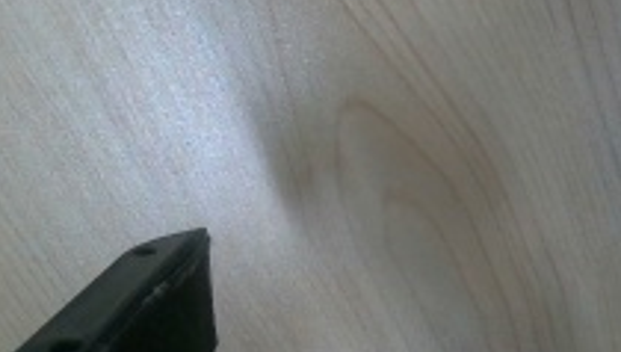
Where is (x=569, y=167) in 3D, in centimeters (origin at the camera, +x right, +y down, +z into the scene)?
(5.5, -0.2, 13.2)

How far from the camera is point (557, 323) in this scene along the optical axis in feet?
0.460

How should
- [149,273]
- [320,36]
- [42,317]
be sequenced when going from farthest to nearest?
1. [42,317]
2. [320,36]
3. [149,273]

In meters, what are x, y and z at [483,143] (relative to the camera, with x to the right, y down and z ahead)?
(0.036, -0.007, 0.133)

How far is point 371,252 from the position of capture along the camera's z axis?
141mm

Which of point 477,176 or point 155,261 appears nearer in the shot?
point 155,261

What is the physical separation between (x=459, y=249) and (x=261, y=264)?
0.044m

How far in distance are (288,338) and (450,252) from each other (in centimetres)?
4.3

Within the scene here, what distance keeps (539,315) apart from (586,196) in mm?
29

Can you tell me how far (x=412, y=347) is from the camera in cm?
14.5

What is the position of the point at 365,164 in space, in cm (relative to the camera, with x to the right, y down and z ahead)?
(1.2, -0.2, 13.7)

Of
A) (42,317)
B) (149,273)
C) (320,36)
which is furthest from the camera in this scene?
(42,317)

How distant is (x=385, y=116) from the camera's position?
0.440ft

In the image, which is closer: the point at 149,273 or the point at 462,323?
the point at 149,273

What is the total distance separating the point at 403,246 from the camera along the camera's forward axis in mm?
140

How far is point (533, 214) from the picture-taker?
0.444 ft

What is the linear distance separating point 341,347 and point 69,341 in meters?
0.087

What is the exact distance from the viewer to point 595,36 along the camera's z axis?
0.414 feet

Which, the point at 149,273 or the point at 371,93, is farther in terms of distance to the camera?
the point at 371,93

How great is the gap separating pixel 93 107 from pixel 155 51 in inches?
0.70

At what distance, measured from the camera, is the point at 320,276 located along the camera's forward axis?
143 mm

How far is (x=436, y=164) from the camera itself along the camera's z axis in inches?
5.32
